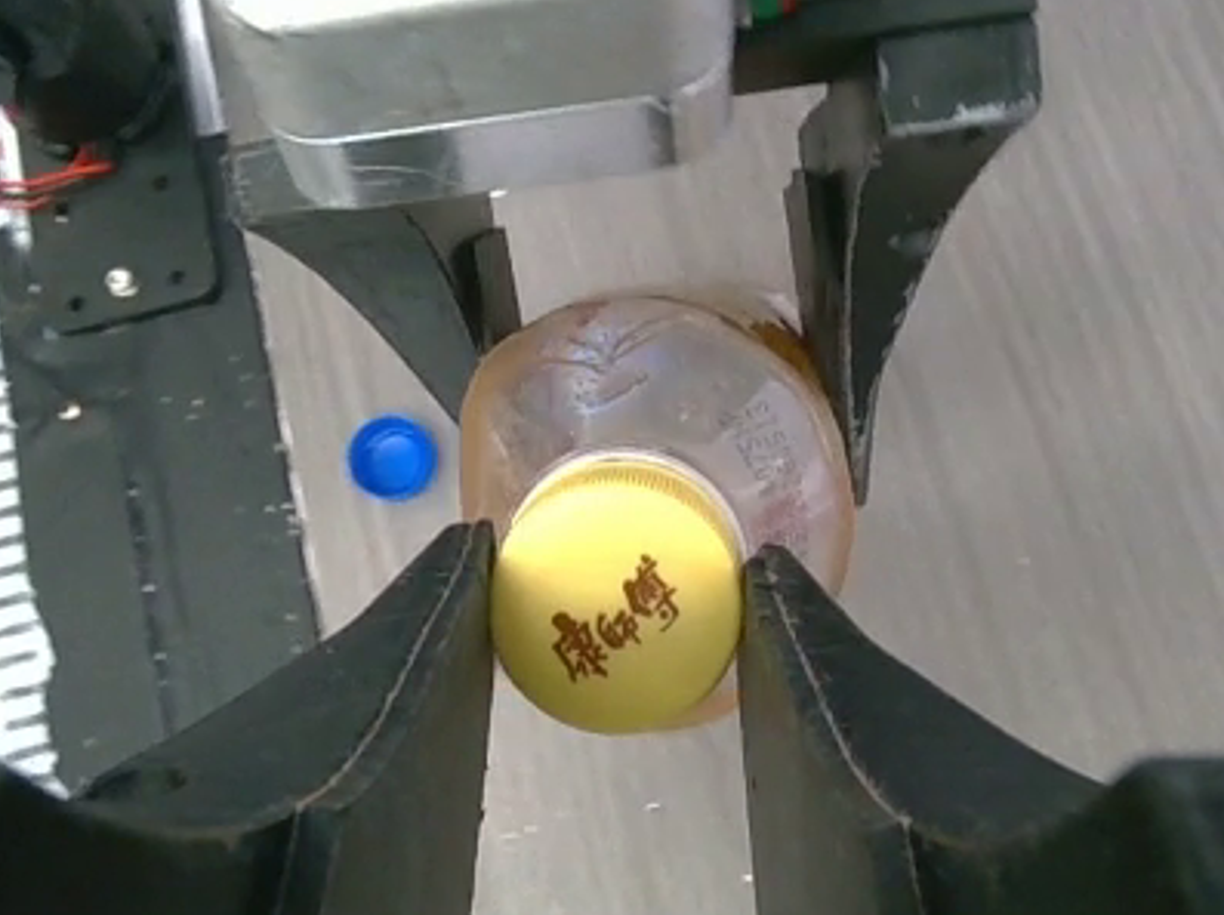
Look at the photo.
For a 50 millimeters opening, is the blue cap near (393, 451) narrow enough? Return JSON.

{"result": true}

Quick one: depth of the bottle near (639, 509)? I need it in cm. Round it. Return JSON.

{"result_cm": 13}

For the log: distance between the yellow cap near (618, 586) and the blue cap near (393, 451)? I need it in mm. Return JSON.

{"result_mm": 320}

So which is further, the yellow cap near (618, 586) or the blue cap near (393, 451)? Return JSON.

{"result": "blue cap"}

